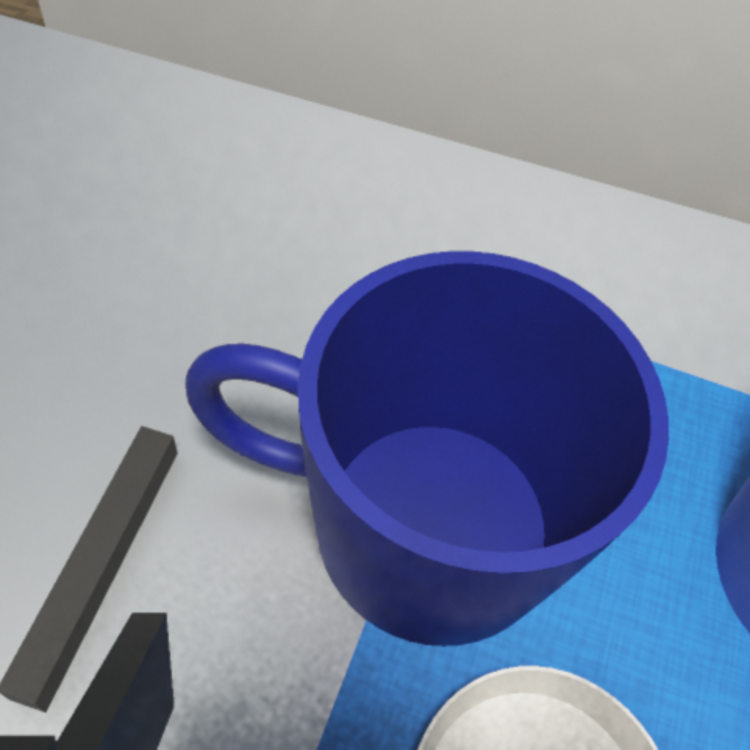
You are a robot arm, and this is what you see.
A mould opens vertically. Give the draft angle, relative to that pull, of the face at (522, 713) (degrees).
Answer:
90 deg.
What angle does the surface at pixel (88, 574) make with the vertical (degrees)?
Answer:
90 deg.
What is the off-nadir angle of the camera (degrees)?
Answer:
34 deg.
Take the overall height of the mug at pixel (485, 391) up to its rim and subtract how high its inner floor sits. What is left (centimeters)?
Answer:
8.2 centimeters.
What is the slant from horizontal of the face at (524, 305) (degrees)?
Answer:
87 deg.
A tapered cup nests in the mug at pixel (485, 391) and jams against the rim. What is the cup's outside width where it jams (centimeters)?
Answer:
8.5 centimeters.
